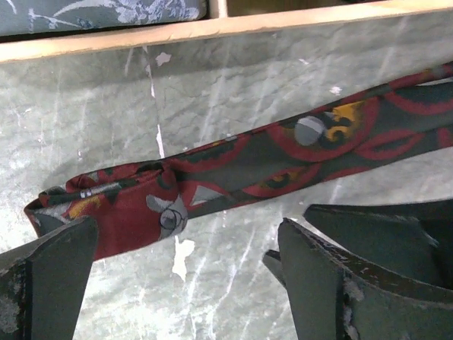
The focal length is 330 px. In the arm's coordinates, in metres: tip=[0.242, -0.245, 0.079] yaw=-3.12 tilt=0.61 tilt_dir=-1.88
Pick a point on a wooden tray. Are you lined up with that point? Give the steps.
Wooden tray: at (237, 17)
Going straight down, the gripper lands at: (179, 206)
Error right in the picture: about 0.025 m
Error up in the picture: about 0.087 m
Picture right, in the arm's axes = (cos(yaw), sin(yaw)) = (cos(-3.12), sin(-3.12)) = (-1.000, -0.022)
Picture up, in the arm's axes = (-sin(yaw), cos(yaw)) = (0.022, -1.000)
Move = error right * picture right + error up * picture up = 0.025 * (-1.000, -0.022) + 0.087 * (0.022, -1.000) = (-0.023, -0.088) m
New position = tip + move = (0.242, -0.245) + (-0.023, -0.088) = (0.219, -0.333) m
Length of the move = sqrt((-0.023)^2 + (-0.088)^2) = 0.091 m
Lined up (within 0.02 m)? 0.091 >= 0.02, so no
